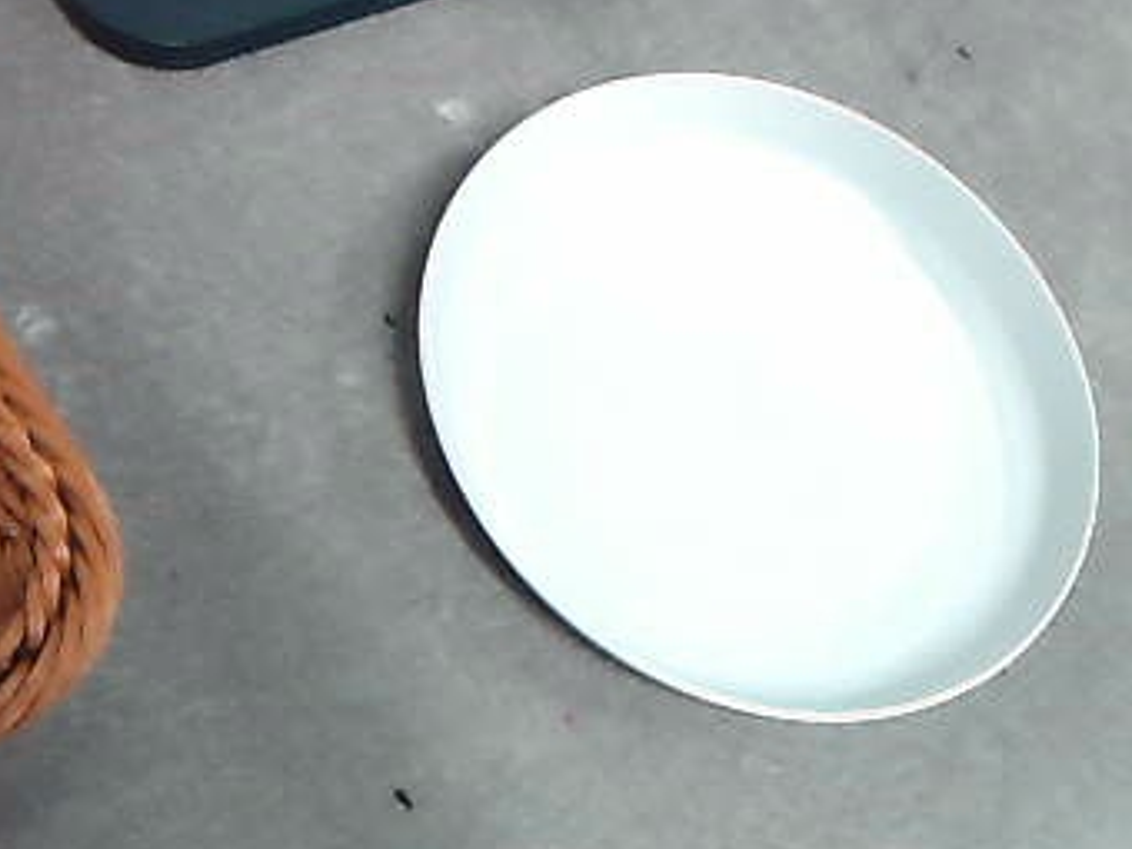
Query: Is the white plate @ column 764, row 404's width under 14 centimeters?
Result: no
